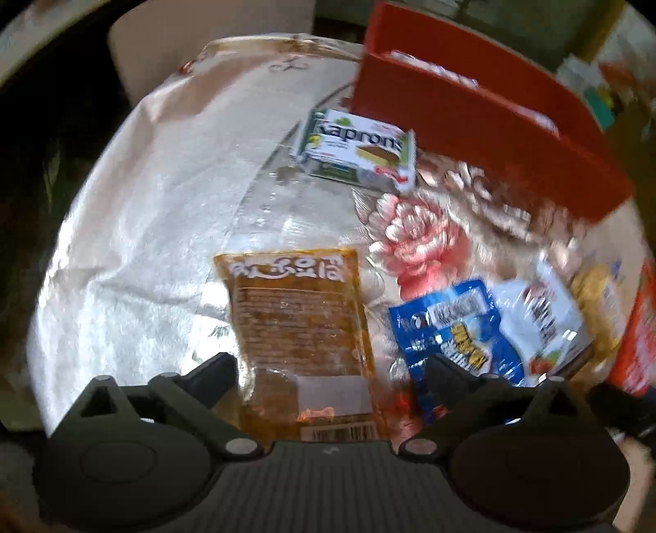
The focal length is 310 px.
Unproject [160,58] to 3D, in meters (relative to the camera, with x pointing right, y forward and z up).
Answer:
(-0.151, 0.183, 0.203)

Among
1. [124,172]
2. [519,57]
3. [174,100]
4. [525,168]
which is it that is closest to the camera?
[124,172]

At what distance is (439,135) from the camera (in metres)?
0.212

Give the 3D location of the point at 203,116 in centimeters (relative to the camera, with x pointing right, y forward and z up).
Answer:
(-10.1, 20.2, 13.5)

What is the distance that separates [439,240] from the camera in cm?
19.1

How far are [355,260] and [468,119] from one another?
148 mm

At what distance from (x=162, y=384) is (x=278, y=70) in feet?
0.941

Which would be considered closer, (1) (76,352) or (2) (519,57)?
(1) (76,352)

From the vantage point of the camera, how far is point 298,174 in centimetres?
19.5

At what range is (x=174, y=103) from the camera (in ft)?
0.620

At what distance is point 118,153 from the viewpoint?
0.162 m

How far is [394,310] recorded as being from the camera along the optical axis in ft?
0.546

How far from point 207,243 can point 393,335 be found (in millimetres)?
120

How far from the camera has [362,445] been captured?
6.0cm

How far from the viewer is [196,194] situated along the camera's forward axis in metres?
0.179

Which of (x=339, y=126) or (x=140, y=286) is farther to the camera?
(x=339, y=126)

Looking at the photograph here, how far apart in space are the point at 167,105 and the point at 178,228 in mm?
115

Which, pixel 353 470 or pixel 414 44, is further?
pixel 414 44

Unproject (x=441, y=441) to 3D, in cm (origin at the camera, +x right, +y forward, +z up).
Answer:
(2.6, 6.0, -3.6)

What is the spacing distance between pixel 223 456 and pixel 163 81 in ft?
0.987

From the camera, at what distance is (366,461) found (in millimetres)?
55

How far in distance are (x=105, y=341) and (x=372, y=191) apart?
0.194 m

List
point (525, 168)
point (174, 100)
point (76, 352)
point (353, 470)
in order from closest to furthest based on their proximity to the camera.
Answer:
point (353, 470) < point (76, 352) < point (174, 100) < point (525, 168)
